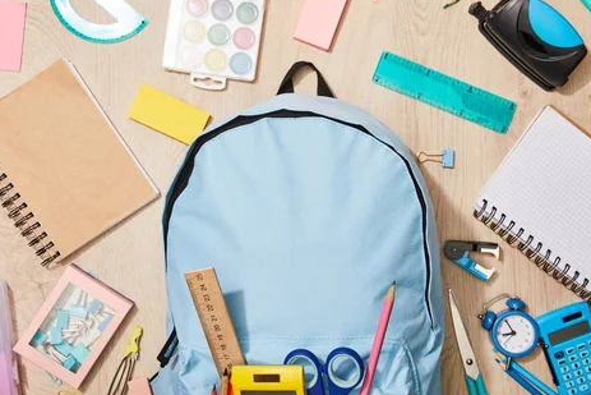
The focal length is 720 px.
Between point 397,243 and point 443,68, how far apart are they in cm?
26

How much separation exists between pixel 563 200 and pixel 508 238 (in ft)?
0.27

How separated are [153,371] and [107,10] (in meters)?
0.45

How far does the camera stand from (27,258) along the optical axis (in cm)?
91

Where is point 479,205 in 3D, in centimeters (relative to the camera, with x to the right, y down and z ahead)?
(23, 1, 90)

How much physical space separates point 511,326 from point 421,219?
22cm

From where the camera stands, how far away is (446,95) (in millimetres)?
895

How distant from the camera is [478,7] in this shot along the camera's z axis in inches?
34.5

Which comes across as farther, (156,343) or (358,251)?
(156,343)

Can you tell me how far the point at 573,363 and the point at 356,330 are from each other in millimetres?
332

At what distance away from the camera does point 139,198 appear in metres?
0.90

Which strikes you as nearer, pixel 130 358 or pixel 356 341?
pixel 356 341

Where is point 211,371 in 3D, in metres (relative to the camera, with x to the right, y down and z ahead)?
(-0.09, 0.18, 0.76)

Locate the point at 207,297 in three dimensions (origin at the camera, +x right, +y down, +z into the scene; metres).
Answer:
(-0.09, 0.10, 0.73)

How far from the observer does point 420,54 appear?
0.90m

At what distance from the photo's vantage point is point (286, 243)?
738 millimetres

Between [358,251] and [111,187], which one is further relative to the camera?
[111,187]

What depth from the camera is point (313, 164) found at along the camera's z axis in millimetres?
762

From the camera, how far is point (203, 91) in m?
0.90

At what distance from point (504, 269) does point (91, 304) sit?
1.70ft

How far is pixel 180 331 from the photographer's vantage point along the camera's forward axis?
2.61ft
